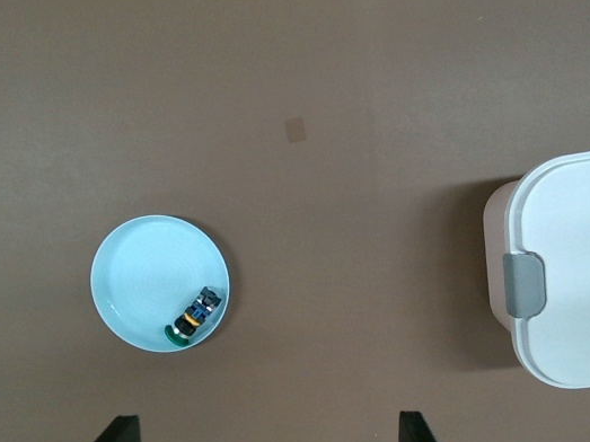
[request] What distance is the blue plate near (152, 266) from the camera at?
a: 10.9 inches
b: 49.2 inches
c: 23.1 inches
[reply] c
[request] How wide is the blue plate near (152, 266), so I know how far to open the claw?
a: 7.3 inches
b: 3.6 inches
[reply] a
